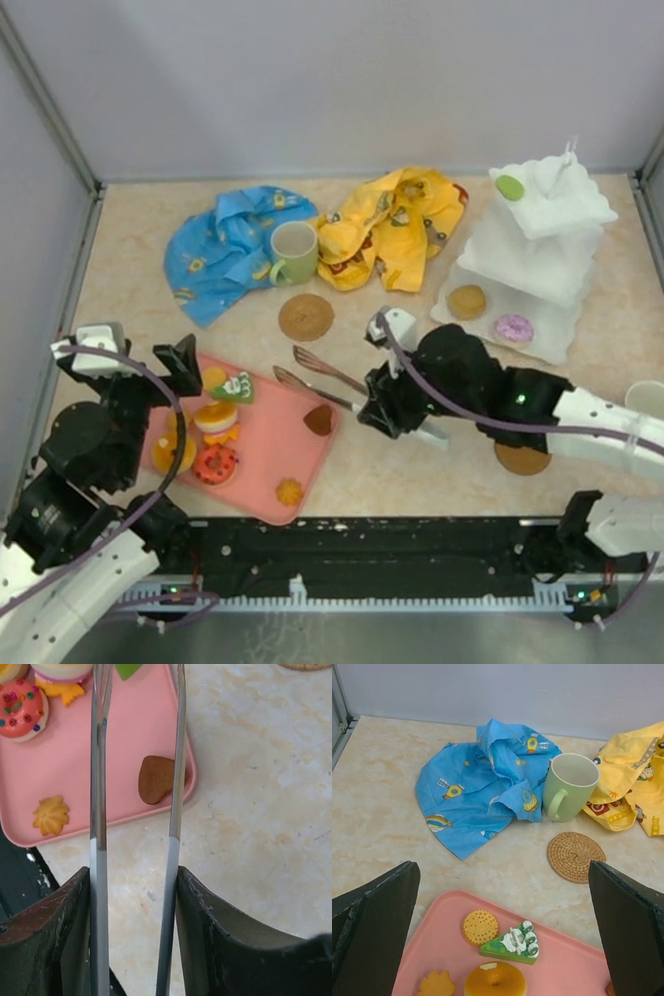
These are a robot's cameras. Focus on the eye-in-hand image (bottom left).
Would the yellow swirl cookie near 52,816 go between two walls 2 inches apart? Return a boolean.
True
